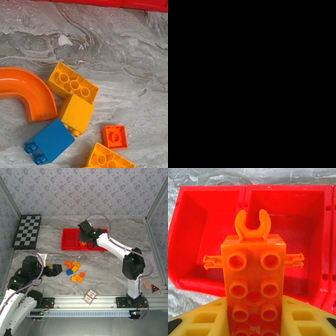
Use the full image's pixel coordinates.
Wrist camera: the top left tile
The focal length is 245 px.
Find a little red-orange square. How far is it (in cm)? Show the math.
Position in the image: (114, 136)
Opposite edges: (113, 125), (115, 149)
Apparent span = √((115 - 113)² + (149 - 125)²) = 24 px
Real span ≈ 3.1 cm
Depth = focal length × real span / apparent span = 245 × 3.1 / 24 = 31.6 cm
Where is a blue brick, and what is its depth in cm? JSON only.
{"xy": [51, 142], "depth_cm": 25.7}
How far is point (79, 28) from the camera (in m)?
0.367
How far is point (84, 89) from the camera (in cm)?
31.3
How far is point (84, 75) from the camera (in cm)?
34.5
